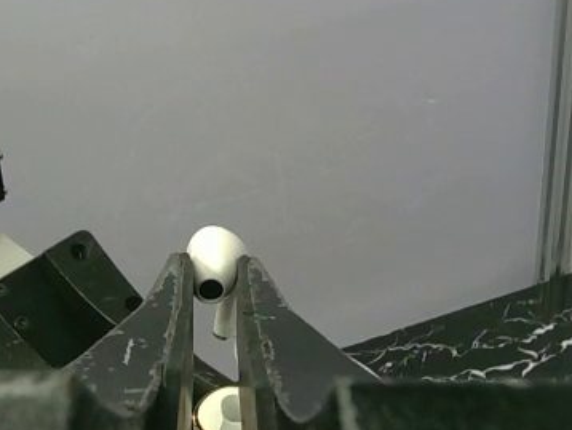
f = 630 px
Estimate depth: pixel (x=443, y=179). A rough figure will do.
The picture puts pixel (x=443, y=179) at a depth of 815 mm.

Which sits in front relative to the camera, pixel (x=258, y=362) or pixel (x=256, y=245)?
Of pixel (x=258, y=362) and pixel (x=256, y=245), the lower depth value goes to pixel (x=258, y=362).

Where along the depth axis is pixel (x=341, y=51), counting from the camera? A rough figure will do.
From the viewpoint of this photo, pixel (x=341, y=51) is 692 mm away.

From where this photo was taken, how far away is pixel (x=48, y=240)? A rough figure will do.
Pixel (x=48, y=240) is at a depth of 643 mm.

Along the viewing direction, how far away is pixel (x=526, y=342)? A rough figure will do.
Seen from the camera, pixel (x=526, y=342) lies at a depth of 779 mm.

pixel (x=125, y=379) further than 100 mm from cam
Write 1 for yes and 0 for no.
0

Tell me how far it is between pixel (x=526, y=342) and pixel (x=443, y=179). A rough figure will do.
distance from pixel (x=526, y=342) to pixel (x=443, y=179) is roughly 218 mm

